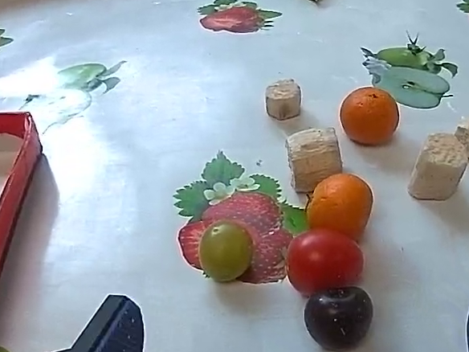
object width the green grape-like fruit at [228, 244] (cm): 2.4
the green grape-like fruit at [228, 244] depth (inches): 8.6
